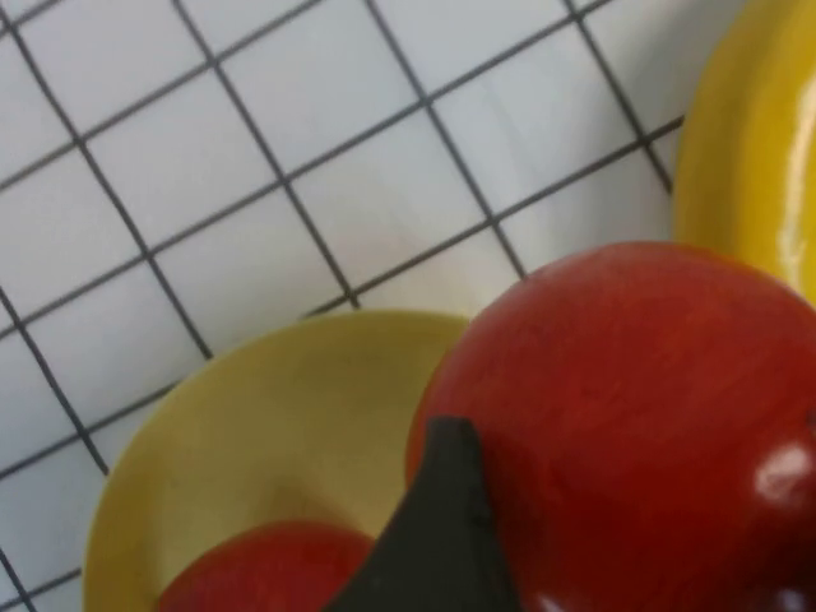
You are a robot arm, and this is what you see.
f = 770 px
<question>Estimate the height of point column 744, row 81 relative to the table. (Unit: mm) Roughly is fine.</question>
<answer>32</answer>
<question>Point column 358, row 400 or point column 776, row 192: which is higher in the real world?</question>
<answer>point column 776, row 192</answer>
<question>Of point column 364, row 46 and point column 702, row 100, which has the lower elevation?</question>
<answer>point column 364, row 46</answer>
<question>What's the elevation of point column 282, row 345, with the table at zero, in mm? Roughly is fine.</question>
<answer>15</answer>
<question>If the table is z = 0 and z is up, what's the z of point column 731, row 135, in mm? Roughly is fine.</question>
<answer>32</answer>
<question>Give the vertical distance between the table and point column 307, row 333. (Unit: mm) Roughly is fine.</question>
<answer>17</answer>
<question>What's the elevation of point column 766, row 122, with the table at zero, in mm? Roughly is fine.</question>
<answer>35</answer>
